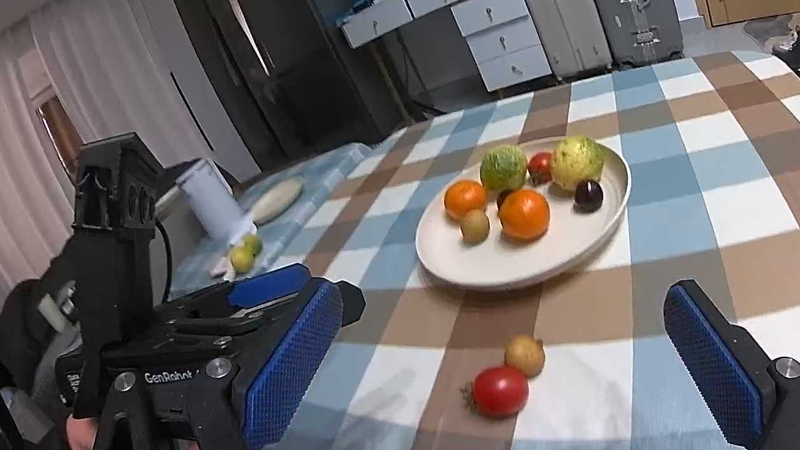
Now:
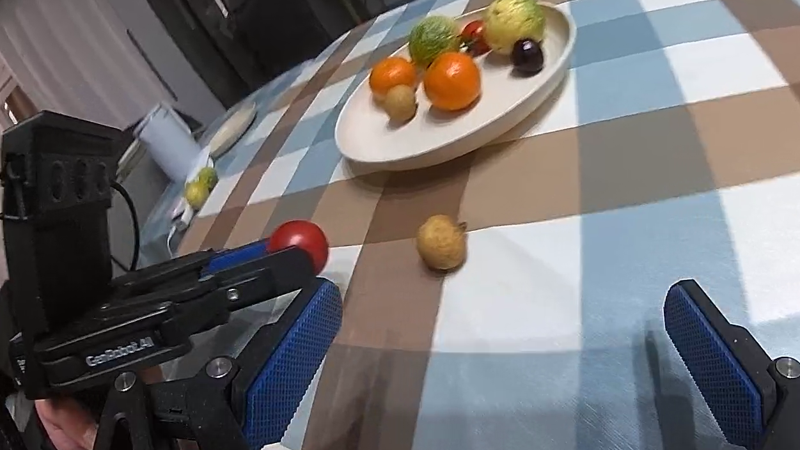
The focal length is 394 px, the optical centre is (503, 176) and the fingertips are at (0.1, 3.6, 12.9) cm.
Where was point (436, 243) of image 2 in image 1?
[525, 358]
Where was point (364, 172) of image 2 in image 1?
[443, 284]
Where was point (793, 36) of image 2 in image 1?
out of view
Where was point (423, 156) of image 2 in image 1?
[504, 284]
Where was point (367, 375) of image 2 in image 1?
out of view
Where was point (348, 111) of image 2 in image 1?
[424, 225]
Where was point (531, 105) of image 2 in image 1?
[595, 246]
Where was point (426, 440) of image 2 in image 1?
out of view
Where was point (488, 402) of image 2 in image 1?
out of view
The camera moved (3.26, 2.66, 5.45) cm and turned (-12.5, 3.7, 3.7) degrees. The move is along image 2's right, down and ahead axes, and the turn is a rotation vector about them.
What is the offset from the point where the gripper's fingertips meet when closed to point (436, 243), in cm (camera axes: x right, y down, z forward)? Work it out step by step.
Match in image 1: (525, 358)
Lens distortion: small
Corrected for the turn = (525, 358) rotated by (12.5, -3.7, -3.7) degrees = (507, 261)
Parallax in x = 507 - 436 = 71 px
Pixels from centre = 507 - 503 = 4 px
Depth = (focal length * move right - pixels from centre * move ahead) / parallax = (394 * 3.26 - 4 * 5.45) / 71 = (1284.44 - 21.8) / 71 = 1262.64 / 71 = 17.8 cm
Right of the camera = (x - centre x) * depth / focal length = (436 - 503) * 17.8 / 394 = -3.0 cm
Down from the camera = (y - centre y) * depth / focal length = (243 - 176) * 17.8 / 394 = 3.0 cm
Offset = (right, down, depth) - fingertips = (-3.0, 3.0, 17.8) - (0.1, 3.6, 12.9) = (-3.1, -0.6, 4.9) cm
If I closed now, would that point be between the fingertips? no
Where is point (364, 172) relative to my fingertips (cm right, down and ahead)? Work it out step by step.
Match in image 1: (443, 284)
Lens distortion: too large to triangulate
Depth ~ 28.2 cm
Right of the camera ~ -10.4 cm
Down from the camera ~ -0.3 cm
Offset = (right, down, depth) - fingertips = (-10.4, -0.3, 28.2) - (0.1, 3.6, 12.9) = (-10.5, -3.9, 15.3) cm
If I closed now, would that point be between the fingertips? no
